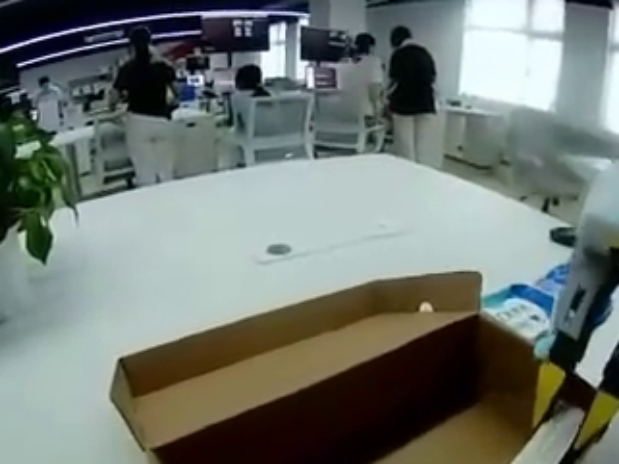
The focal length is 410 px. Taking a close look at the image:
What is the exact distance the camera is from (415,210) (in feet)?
2.786

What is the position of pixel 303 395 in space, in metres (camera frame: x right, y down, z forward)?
(-0.004, 0.107, 0.252)

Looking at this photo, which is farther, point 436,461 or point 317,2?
point 317,2

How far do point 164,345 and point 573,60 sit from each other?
5.128 metres

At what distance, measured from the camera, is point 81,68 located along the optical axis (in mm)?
5430

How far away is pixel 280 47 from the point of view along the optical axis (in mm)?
6282

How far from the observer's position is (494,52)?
4579 mm

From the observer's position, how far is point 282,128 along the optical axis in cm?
272.2

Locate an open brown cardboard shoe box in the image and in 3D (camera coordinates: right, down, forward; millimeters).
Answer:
(267,391), at (-30, 108, 261)

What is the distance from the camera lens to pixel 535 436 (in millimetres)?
219

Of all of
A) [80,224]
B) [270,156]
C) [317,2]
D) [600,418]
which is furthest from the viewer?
[317,2]

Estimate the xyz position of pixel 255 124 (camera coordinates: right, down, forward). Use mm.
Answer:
(-356, -729, 2640)

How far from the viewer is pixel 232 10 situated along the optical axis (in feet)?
19.260

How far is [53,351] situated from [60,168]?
0.911ft

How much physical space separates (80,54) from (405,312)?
687.0 cm

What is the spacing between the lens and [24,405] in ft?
1.076

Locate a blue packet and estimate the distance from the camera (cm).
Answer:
[525, 307], 44.1 cm

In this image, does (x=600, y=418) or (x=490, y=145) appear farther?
(x=490, y=145)

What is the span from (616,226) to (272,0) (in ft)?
22.639
